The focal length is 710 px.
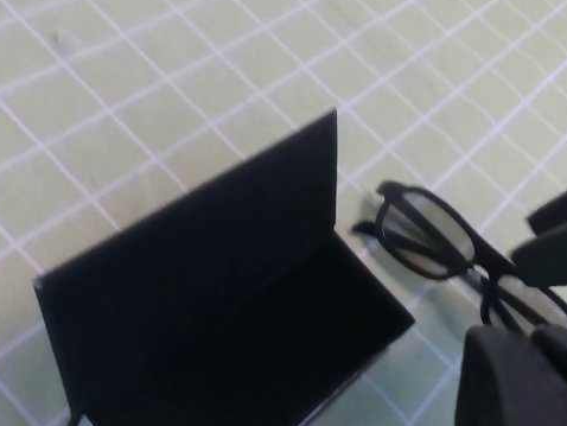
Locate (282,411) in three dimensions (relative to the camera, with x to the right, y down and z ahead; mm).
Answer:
(0, 93, 333)

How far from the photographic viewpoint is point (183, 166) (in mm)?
403

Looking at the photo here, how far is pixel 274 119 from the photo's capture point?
44.9 centimetres

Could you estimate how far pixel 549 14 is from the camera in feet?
2.069

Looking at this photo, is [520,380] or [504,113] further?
[504,113]

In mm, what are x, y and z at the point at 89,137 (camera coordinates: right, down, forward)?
(-106, -42, 390)

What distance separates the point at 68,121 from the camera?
0.390 metres

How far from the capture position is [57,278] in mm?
255

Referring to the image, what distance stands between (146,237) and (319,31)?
0.280 m

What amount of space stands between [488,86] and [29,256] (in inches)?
14.23

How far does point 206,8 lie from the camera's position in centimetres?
48.0

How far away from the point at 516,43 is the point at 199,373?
402 millimetres

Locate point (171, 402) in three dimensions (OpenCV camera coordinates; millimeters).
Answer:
(-50, 85, 316)

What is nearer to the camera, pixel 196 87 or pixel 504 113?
pixel 196 87

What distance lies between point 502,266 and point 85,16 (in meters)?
0.294

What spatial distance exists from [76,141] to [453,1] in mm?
346

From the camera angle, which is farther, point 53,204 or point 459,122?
point 459,122

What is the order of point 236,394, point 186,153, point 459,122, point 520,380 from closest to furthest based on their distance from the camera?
point 520,380 < point 236,394 < point 186,153 < point 459,122

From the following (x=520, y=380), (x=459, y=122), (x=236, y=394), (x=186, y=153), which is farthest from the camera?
(x=459, y=122)

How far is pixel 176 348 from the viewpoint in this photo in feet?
1.064

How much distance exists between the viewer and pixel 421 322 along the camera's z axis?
409mm

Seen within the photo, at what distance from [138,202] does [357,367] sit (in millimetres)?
143

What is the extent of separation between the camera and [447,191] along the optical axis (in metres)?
0.472
